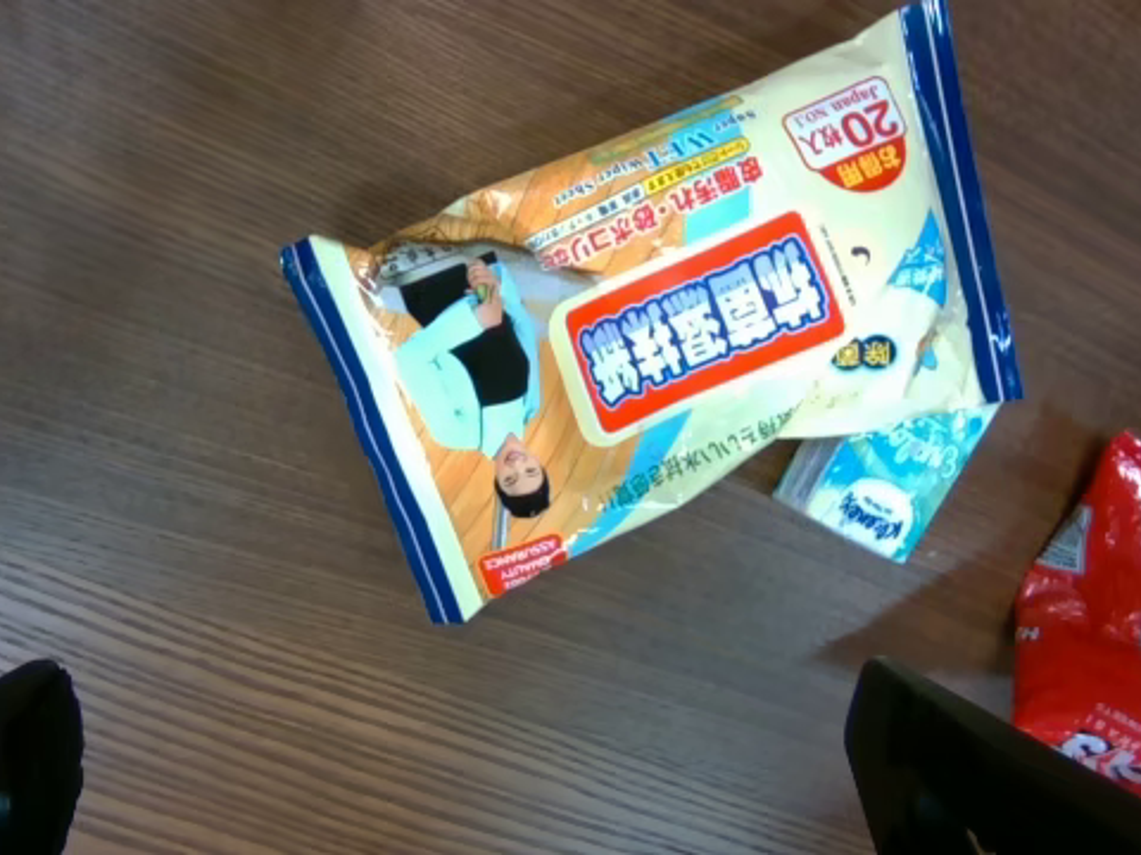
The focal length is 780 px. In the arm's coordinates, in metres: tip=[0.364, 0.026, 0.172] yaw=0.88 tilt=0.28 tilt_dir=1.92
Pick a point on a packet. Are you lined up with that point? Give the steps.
Packet: pixel (709, 293)
Spot straight below the gripper: (392, 437)
Gap right in the picture ≈ 0.100 m
Gap up in the picture ≈ 0.045 m
Picture right, in the arm's axes = (cos(yaw), sin(yaw)) = (cos(0.88), sin(0.88)) = (0.637, 0.771)
Picture up, in the arm's axes = (-sin(yaw), cos(yaw)) = (-0.771, 0.637)
Move = gap right × picture right + gap up × picture up = 0.100 × (0.637, 0.771) + 0.045 × (-0.771, 0.637) = (0.029, 0.106) m
Goal = tip + move = (0.364, 0.026) + (0.029, 0.106) = (0.393, 0.132) m
Length of the move = √(0.029² + 0.106²) = 0.110 m
Lined up (within 0.02 m)? 0.110 ≥ 0.02, so no
